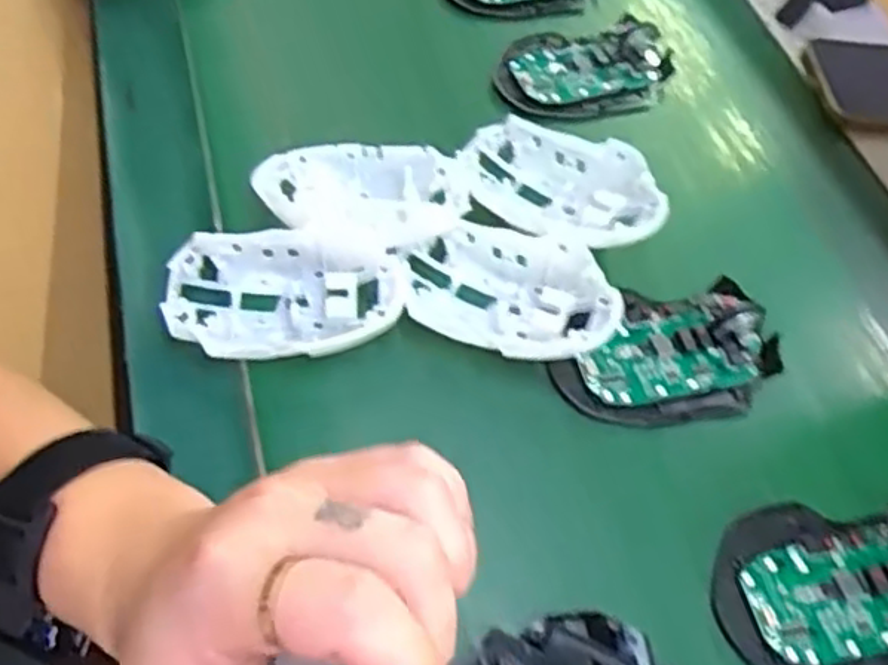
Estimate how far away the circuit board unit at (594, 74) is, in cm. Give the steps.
Opposite edges: (494, 89), (672, 52)
True span ≈ 11.8 cm
Span in pixels = sqrt((672 - 494)^2 + (89 - 52)^2) = 182 px
Focal length ≈ 850 px
Distance from the camera = focal length * true span / span in pixels = 850 * 11.8 / 182 = 55.1 cm
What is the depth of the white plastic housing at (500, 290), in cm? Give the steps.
Opposite edges: (405, 267), (623, 312)
True span ≈ 11.2 cm
Span in pixels = sqrt((623 - 405)^2 + (312 - 267)^2) = 223 px
Distance from the camera = focal length * true span / span in pixels = 850 * 11.2 / 223 = 42.7 cm
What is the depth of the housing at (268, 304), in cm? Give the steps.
Opposite edges: (160, 302), (406, 291)
True span ≈ 12.4 cm
Span in pixels = sqrt((406 - 160)^2 + (302 - 291)^2) = 246 px
Distance from the camera = focal length * true span / span in pixels = 850 * 12.4 / 246 = 42.8 cm
